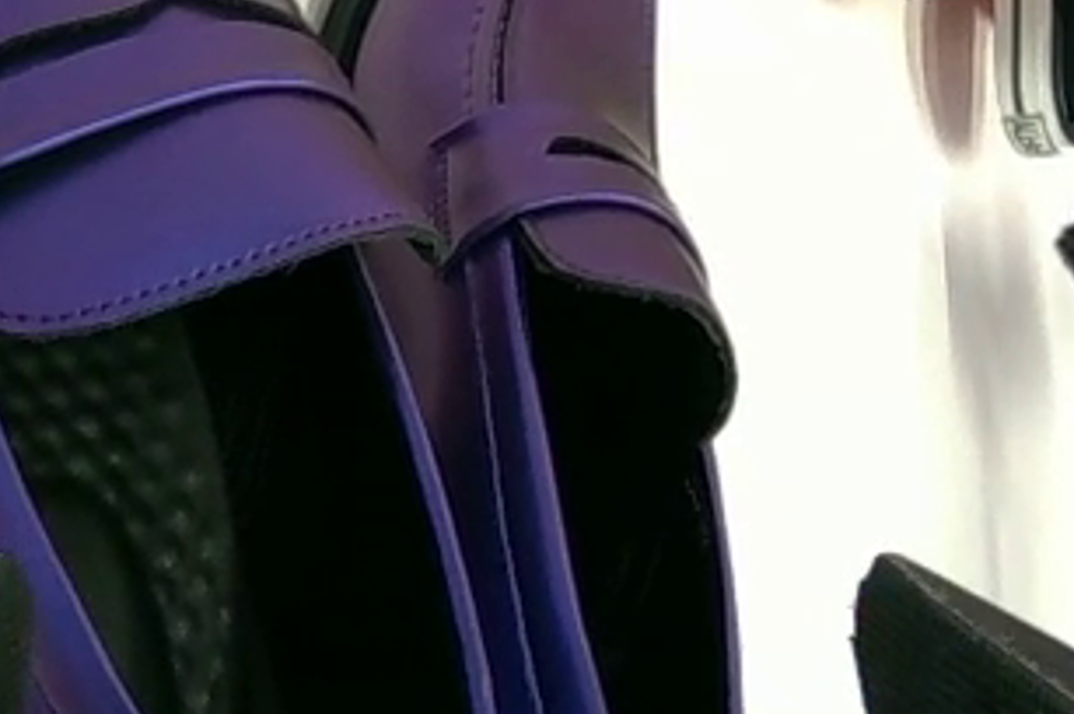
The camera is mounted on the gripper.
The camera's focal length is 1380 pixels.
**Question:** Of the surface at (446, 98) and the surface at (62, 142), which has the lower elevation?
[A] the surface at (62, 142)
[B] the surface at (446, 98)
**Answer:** B

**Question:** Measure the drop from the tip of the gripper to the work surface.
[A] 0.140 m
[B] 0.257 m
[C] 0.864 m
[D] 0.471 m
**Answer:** A

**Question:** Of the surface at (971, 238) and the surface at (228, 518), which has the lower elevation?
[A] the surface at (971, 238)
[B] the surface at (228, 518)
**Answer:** A

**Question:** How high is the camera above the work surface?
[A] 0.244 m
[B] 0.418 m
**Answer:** A

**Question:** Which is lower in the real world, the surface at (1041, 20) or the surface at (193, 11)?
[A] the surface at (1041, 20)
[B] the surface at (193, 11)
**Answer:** A

